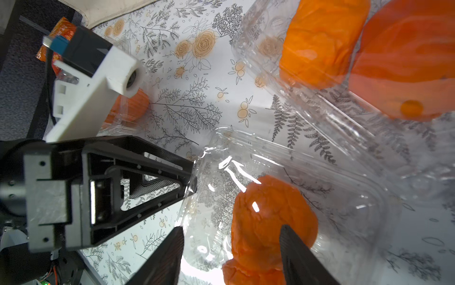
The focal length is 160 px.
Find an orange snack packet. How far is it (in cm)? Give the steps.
Location: (326, 26)
Opposite edges: (288, 27), (352, 50)
Size in pixels = √((352 - 288)² + (50 - 27)²) = 68 px
True size ≈ 5.2 cm
Distance from the camera = focal length × true size / size in pixels = 160 × 5.2 / 68 = 12.2 cm
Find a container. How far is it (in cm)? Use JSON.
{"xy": [353, 209], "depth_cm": 13.9}
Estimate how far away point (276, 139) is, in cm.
17.4
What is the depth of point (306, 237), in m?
0.111
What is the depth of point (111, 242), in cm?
25.7
